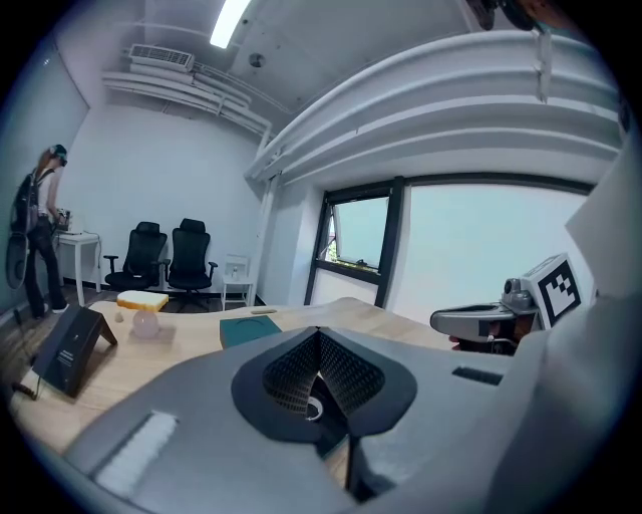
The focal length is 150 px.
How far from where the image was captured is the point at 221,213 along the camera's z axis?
6.478 feet

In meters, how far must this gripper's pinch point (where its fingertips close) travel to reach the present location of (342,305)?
0.842

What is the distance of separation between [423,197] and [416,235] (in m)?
0.333

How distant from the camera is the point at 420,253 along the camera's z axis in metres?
1.076

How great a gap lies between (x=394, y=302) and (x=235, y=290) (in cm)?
229.3

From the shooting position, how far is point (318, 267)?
72.40 inches

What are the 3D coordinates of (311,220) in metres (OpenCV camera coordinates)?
(-0.110, -0.407, 1.779)

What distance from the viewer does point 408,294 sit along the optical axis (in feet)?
3.635

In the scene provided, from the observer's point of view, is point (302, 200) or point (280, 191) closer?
point (302, 200)

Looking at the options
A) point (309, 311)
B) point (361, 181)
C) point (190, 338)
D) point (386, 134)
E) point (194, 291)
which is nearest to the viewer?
point (190, 338)

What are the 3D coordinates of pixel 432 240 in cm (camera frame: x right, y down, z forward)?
(86.7, -10.8, 101.4)

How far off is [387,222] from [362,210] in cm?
47.3

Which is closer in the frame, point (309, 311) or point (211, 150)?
point (309, 311)

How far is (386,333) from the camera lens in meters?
0.586

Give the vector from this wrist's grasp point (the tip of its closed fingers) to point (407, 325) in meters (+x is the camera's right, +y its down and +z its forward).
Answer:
(0.444, 0.319, 0.572)

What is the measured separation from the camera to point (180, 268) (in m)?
1.548

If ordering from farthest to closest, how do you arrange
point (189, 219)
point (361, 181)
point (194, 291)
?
point (194, 291), point (189, 219), point (361, 181)

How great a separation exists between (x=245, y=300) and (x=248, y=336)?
220.9cm

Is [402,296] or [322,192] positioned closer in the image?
[402,296]

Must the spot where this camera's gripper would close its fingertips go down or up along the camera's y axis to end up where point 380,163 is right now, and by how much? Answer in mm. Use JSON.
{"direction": "up", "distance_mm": 765}

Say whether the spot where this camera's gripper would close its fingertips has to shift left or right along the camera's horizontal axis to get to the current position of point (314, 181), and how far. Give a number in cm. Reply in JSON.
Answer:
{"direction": "left", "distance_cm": 7.9}

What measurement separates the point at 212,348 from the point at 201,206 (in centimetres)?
221.2

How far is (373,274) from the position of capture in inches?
50.64

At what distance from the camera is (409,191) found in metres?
1.158

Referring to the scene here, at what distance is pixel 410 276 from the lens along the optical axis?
1116mm

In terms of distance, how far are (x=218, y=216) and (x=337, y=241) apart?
1.775m

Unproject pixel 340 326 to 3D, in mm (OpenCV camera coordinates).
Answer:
(86, 313, 614)
